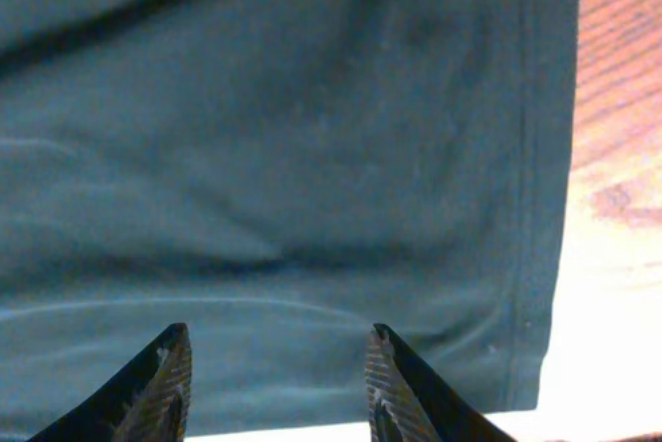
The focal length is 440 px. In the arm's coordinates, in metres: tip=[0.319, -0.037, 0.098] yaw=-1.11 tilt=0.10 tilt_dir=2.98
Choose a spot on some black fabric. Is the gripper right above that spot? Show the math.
Black fabric: at (237, 148)
Where the gripper would land: (294, 157)
Gap right in the picture ~ -0.025 m
Gap up in the picture ~ 0.004 m
Picture right, in the arm's axes = (cos(yaw), sin(yaw)) = (cos(-1.11), sin(-1.11)) = (0.445, -0.896)
Picture up, in the arm's axes = (-sin(yaw), cos(yaw)) = (0.896, 0.445)
Move = gap right * picture right + gap up * picture up = -0.025 * (0.445, -0.896) + 0.004 * (0.896, 0.445) = (-0.008, 0.024) m
Goal = tip + move = (0.319, -0.037) + (-0.008, 0.024) = (0.311, -0.013) m
Length of the move = sqrt((-0.008)**2 + 0.024**2) = 0.025 m
Lined up (within 0.02 m)? 0.025 >= 0.02, so no
